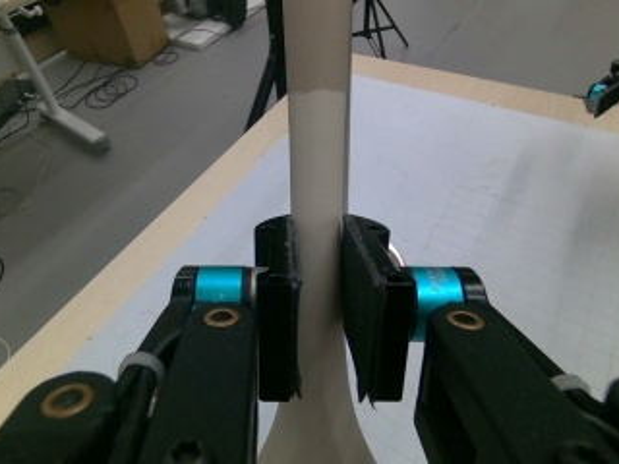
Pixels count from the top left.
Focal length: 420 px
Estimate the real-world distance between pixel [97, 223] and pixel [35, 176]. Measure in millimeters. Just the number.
435
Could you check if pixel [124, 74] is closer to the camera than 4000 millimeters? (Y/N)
Y
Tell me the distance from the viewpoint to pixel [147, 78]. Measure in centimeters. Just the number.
203.8
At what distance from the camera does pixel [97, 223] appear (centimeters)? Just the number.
142.2
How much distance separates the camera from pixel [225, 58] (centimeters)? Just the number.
211.3
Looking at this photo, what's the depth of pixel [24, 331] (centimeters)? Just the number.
116.1
